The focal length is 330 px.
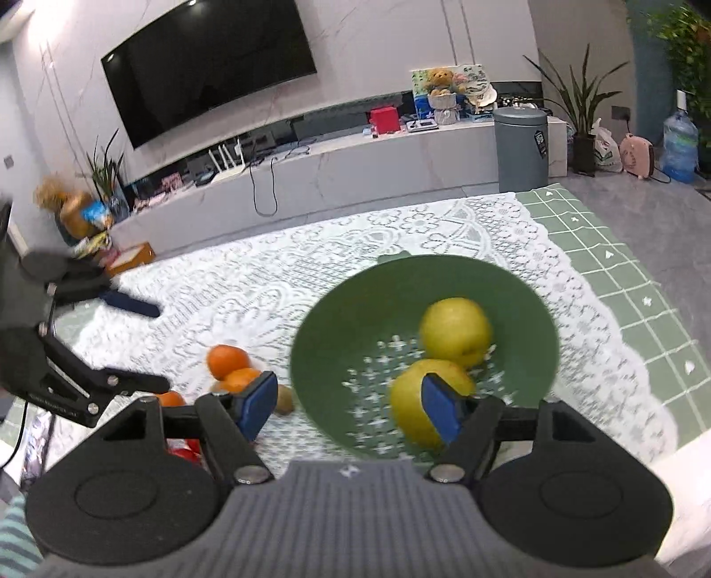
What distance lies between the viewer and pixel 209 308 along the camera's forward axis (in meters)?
0.48

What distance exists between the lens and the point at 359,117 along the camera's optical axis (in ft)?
5.33

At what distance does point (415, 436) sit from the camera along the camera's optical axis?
22.0cm

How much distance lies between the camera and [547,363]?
7.66 inches

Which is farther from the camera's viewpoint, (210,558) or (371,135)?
(371,135)

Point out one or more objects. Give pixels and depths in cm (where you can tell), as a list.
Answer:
- green perforated bowl (356,311): 30.6 cm
- green checked mat (622,276): 31.1 cm
- grey bin (522,147): 115.4 cm
- low TV bench (356,160): 148.5 cm
- water bottle (680,147)
- lace cloth (249,276)

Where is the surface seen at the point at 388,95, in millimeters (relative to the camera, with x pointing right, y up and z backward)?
(195, 1066, -1498)

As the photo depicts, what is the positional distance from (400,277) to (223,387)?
204mm

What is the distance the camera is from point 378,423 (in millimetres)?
271

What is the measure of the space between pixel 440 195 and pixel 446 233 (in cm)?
116.4

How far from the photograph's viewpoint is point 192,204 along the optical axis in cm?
165.8

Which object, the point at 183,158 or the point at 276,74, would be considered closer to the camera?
the point at 276,74

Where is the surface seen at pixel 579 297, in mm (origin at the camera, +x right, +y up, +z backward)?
(256, 3, -310)

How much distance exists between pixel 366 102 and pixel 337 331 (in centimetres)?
166.7

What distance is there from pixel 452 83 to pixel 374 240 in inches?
54.84

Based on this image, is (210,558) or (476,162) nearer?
(210,558)

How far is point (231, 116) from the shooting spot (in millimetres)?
1578

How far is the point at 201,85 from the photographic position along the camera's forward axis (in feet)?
4.51
